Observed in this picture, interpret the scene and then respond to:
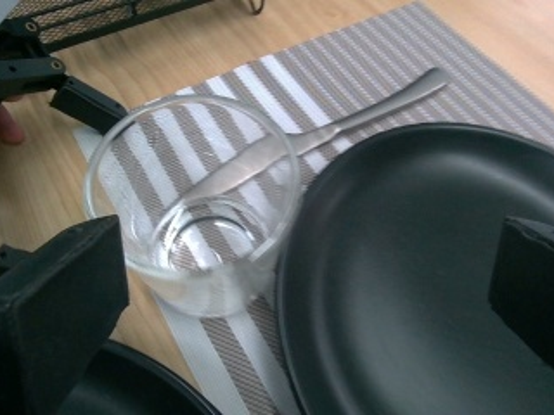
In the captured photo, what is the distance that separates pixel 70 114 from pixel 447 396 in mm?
250

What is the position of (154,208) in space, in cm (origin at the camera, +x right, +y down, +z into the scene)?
(-6.6, 0.0, 20.1)

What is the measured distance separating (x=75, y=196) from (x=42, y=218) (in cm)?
2.1

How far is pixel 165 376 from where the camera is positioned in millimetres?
142

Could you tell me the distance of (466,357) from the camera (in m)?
0.181

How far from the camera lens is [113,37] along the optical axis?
0.280m

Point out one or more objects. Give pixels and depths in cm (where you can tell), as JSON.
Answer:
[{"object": "clear empty glass", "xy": [193, 201]}, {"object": "black plate", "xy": [459, 260], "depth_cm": 20.5}, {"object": "table knife", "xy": [322, 134], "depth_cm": 24.7}]

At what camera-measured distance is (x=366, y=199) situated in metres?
0.214

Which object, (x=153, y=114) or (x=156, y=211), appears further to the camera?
(x=156, y=211)

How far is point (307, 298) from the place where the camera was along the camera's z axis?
0.583 ft

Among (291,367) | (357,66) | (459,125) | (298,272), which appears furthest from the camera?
(357,66)

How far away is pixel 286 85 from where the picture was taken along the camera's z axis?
0.268 meters

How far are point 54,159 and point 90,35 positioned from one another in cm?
8.5

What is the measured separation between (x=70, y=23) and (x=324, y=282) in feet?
0.876

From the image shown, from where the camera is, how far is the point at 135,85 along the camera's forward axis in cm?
25.8

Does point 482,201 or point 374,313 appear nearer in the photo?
point 374,313

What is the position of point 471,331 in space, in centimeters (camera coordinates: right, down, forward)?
(9.7, 6.2, 18.7)

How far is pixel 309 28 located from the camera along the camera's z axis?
0.984ft
